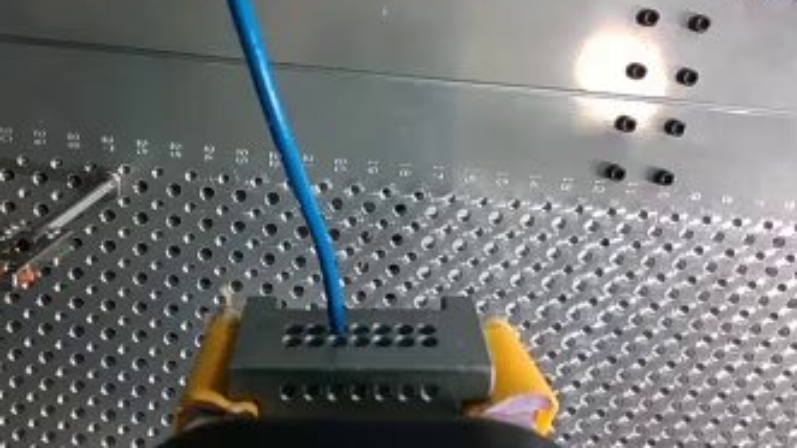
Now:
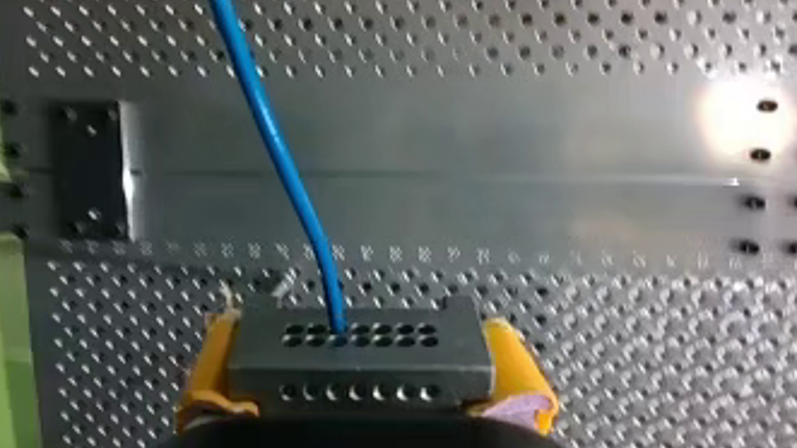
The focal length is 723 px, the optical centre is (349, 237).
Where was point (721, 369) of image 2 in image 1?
[574, 300]
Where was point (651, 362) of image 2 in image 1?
[505, 290]
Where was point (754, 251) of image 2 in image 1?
[620, 177]
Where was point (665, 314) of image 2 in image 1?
[524, 239]
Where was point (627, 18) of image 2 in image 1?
out of view
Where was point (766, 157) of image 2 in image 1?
[642, 74]
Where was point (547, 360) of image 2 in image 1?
[401, 284]
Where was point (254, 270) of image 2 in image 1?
[72, 164]
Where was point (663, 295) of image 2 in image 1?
[523, 218]
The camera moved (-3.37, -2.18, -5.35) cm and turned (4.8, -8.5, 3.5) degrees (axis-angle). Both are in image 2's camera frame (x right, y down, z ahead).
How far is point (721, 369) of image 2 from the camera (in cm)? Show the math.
Same point in image 1: (574, 300)
Lens distortion: small
Corrected for the turn = (574, 300) rotated by (-4.8, 8.5, -3.5) degrees = (707, 349)
Parallax in y = 349 - 369 = -20 px
Pixels from centre = 349 - 237 = 112 px
Depth = (focal length · move down - pixels from centre · move ahead) / parallax = (723 · (-2.18) - 112 · (-5.35)) / (-20) = (-1576.14 - (-599.2)) / (-20) = -976.94 / (-20) = 48.8 cm
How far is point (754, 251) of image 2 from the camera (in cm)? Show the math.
Same point in image 1: (620, 177)
Lens distortion: small
Corrected for the turn = (620, 177) rotated by (-4.8, 8.5, -3.5) degrees = (746, 215)
Parallax in y = 215 - 251 = -36 px
Pixels from centre = 215 - 237 = -22 px
Depth = (focal length · move down - pixels from centre · move ahead) / parallax = (723 · (-2.18) - (-22) · (-5.35)) / (-36) = (-1576.14 - 117.7) / (-36) = -1693.84 / (-36) = 47.1 cm
